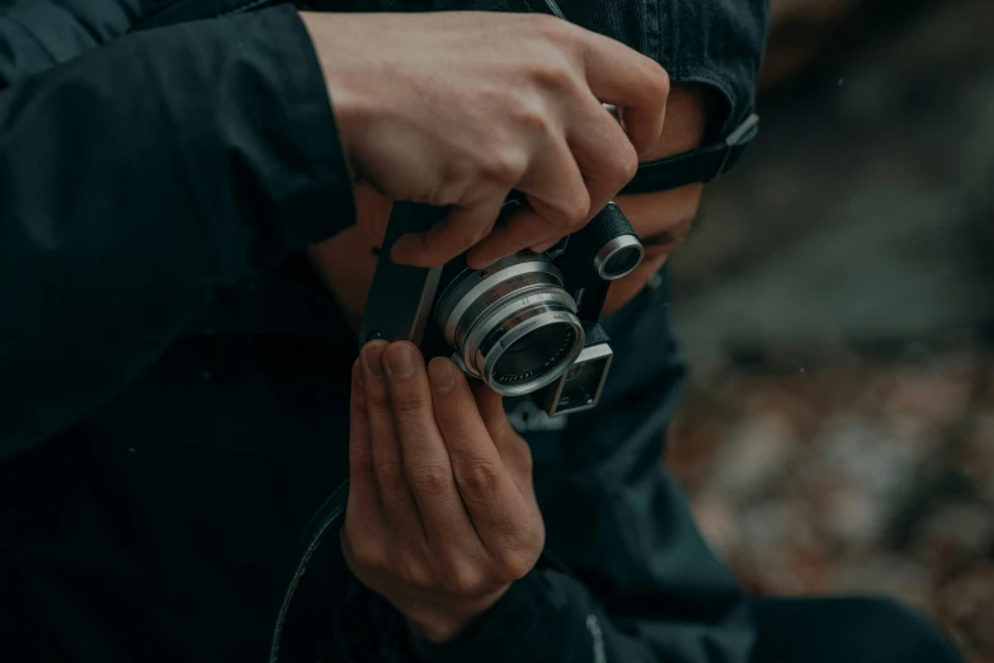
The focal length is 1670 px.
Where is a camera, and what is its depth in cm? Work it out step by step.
Location: (509, 308)
Endpoints: (370, 297), (598, 315)
Size in pixels = √((598 − 370)² + (315 − 297)²) = 229 px
Physical size ≈ 10.6 cm
Depth = focal length × physical size ÷ size in pixels = 1670 × 10.6 ÷ 229 = 77.3 cm
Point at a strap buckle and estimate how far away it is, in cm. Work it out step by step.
Location: (738, 140)
Endpoints: (711, 178), (757, 114)
Size in pixels = √((757 − 711)² + (178 − 114)²) = 79 px
Physical size ≈ 4.1 cm
Depth = focal length × physical size ÷ size in pixels = 1670 × 4.1 ÷ 79 = 86.7 cm
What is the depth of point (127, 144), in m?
0.66
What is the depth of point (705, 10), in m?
0.81
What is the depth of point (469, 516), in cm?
82.4
